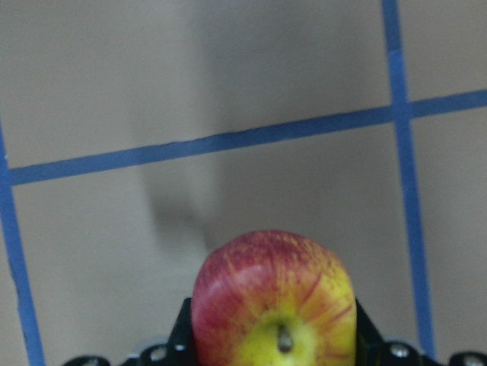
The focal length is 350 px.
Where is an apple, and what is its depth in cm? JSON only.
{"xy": [272, 301], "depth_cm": 12.7}
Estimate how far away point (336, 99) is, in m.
0.207
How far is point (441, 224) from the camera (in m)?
0.215
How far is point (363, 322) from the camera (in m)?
0.129
